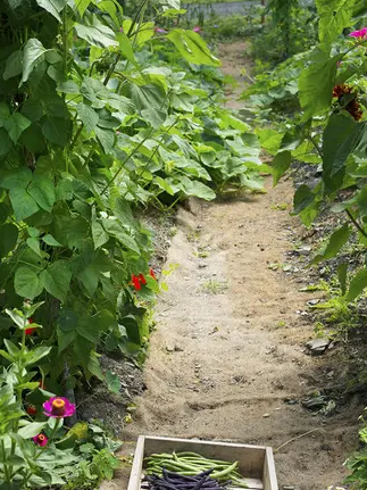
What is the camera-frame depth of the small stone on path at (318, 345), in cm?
421.9
